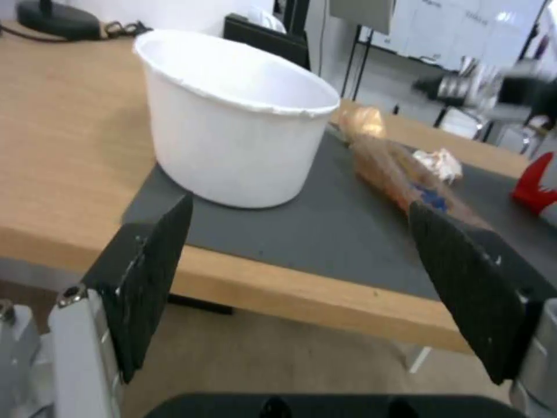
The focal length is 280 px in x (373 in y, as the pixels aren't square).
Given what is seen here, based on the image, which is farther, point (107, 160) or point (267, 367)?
point (267, 367)

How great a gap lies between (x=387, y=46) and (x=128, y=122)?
290.8 cm

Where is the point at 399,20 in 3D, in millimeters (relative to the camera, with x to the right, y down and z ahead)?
(1157, -1355, 2676)

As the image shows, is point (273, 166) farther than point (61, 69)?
No

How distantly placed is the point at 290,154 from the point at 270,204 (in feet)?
0.169

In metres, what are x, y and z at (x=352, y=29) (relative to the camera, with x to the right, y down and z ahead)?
(0.733, -1.331, 2.770)

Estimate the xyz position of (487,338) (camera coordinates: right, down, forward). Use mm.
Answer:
(62, 29, 83)

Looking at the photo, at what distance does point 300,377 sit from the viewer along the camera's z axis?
1.086m

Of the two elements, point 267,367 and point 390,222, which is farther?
point 267,367

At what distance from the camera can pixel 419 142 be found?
2.252 ft

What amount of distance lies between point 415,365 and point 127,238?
140.9 cm

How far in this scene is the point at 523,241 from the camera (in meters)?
0.432

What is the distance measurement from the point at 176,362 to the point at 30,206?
34.57 inches

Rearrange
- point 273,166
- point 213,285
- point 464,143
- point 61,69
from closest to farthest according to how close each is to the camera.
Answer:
point 213,285
point 273,166
point 61,69
point 464,143

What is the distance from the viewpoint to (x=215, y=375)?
39.96 inches

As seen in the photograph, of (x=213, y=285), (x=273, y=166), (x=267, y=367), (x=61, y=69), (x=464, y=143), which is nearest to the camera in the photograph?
(x=213, y=285)

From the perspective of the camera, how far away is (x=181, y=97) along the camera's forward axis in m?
0.256

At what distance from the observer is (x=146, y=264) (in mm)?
90

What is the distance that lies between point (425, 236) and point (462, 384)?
149.1cm

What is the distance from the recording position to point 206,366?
1027mm

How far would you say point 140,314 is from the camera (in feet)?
0.286

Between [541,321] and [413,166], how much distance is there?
391 millimetres

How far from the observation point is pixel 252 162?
29.0 cm
